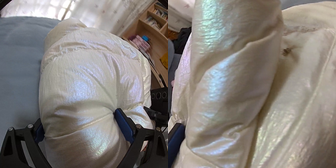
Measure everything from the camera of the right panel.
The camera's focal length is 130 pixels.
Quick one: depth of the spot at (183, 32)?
About 123.3 centimetres from the camera.

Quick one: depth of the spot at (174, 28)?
About 135.3 centimetres from the camera.

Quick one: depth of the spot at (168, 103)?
About 84.6 centimetres from the camera.

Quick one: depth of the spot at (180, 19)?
About 122.3 centimetres from the camera.

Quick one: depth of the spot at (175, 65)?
About 94.8 centimetres from the camera.

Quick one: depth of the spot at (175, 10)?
About 112.0 centimetres from the camera.

